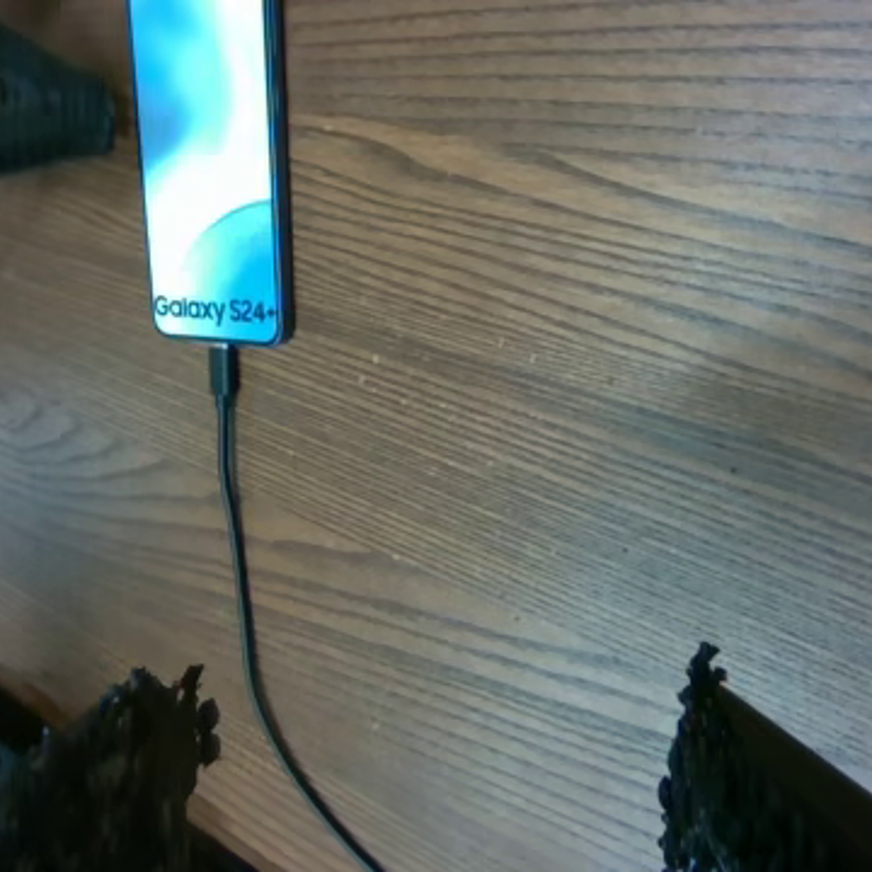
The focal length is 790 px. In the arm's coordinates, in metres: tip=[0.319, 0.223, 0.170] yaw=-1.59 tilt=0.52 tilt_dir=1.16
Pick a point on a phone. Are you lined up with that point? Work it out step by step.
Phone: at (202, 39)
Going straight down, the gripper lands at: (707, 426)
Offset right in the image ≈ -0.197 m
Offset up in the image ≈ 0.132 m
Image right, in the arm's axes = (cos(yaw), sin(yaw)) = (cos(-1.59), sin(-1.59)) = (-0.019, -1.000)
Image up, in the arm's axes = (-sin(yaw), cos(yaw)) = (1.000, -0.019)
Move = offset right × image right + offset up × image up = -0.197 × (-0.019, -1.000) + 0.132 × (1.000, -0.019) = (0.136, 0.194) m
New position = tip + move = (0.319, 0.223) + (0.136, 0.194) = (0.455, 0.417) m
Distance to move = √(0.136² + 0.194²) = 0.237 m
Lined up (within 0.02 m)? 0.237 ≥ 0.02, so no
